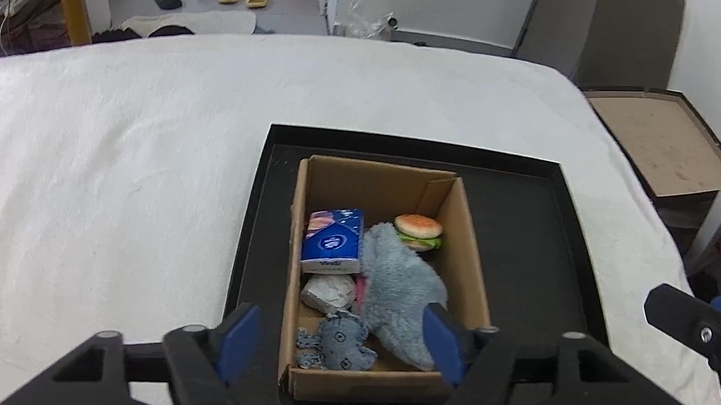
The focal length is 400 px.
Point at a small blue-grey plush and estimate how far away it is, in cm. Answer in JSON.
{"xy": [403, 283], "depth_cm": 28.5}
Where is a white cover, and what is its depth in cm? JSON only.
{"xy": [88, 180], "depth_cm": 40.7}
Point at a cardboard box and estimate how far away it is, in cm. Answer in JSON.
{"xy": [383, 190], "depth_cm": 35.2}
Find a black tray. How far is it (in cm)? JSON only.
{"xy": [542, 293], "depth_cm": 37.9}
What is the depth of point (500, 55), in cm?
156.5
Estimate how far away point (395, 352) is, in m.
0.277
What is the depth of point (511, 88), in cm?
63.2
